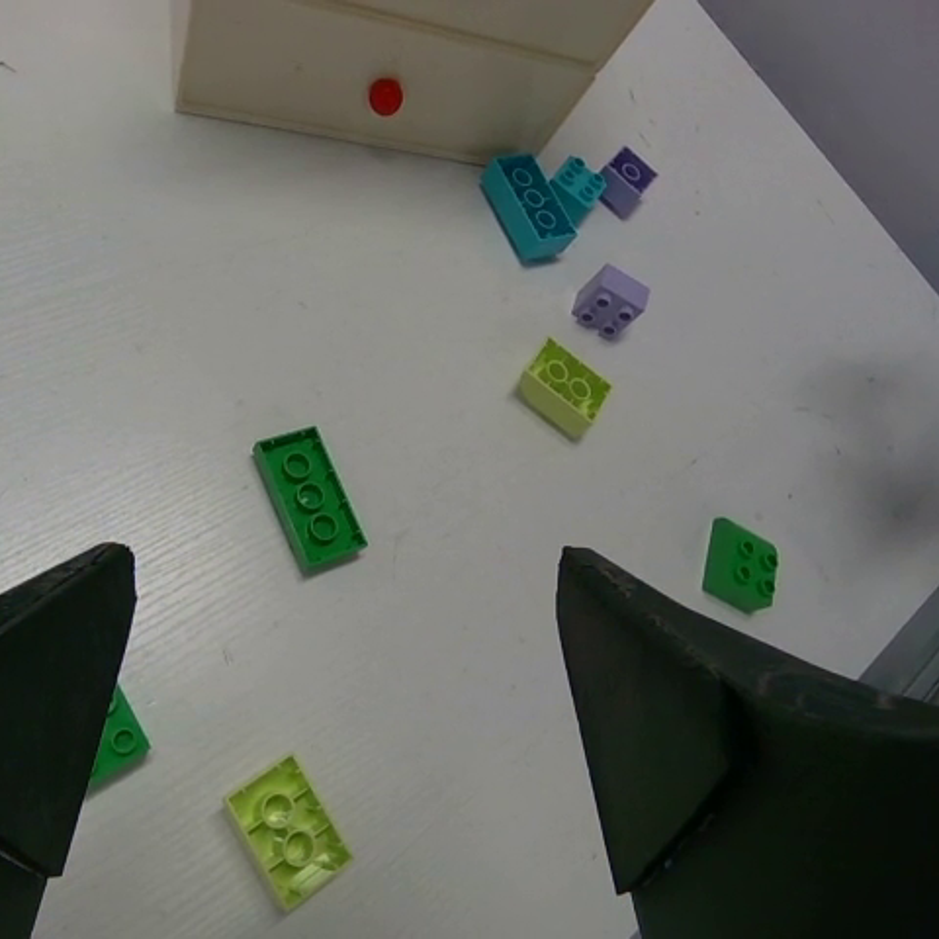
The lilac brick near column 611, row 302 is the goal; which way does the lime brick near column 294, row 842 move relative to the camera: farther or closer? farther
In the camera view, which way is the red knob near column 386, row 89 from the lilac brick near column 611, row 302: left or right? left
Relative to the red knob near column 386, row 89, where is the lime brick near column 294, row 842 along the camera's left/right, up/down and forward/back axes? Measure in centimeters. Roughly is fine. 4 to the left / 36 down / 13 back
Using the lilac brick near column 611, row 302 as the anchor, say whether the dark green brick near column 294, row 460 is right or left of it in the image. left
